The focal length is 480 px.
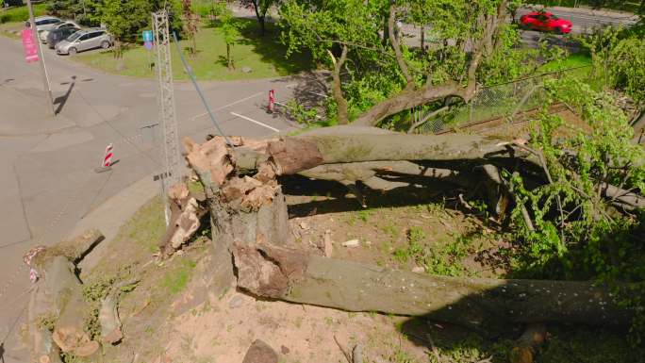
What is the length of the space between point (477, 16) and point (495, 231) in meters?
7.35

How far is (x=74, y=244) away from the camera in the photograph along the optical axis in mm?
10477

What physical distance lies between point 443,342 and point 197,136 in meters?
12.8

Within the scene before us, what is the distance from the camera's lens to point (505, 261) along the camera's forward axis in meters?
8.71

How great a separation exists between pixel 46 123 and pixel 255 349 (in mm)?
16378

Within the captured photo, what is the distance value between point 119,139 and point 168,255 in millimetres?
9102

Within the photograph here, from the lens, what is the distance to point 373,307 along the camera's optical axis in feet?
23.9

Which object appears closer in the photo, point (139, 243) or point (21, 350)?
point (21, 350)

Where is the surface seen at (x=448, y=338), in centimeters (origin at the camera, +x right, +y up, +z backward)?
(186, -232, -702)

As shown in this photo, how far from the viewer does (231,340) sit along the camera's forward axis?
6984 mm

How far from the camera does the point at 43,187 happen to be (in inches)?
545

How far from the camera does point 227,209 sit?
741cm

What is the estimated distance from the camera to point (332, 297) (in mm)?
7258

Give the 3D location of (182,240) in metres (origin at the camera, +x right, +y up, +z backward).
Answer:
(-2.78, -1.18, -9.44)

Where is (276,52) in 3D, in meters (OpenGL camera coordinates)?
(-2.77, 7.84, -28.83)

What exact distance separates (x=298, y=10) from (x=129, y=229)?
26.6 feet

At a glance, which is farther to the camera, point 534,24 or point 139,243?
point 534,24

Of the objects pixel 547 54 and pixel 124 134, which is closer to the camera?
pixel 547 54

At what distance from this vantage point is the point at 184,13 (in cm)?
3048

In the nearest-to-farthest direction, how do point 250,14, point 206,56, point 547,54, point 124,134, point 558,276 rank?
point 558,276 → point 547,54 → point 124,134 → point 206,56 → point 250,14

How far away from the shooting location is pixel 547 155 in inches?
310

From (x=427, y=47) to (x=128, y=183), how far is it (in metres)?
10.0

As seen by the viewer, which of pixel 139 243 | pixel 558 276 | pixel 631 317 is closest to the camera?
pixel 631 317
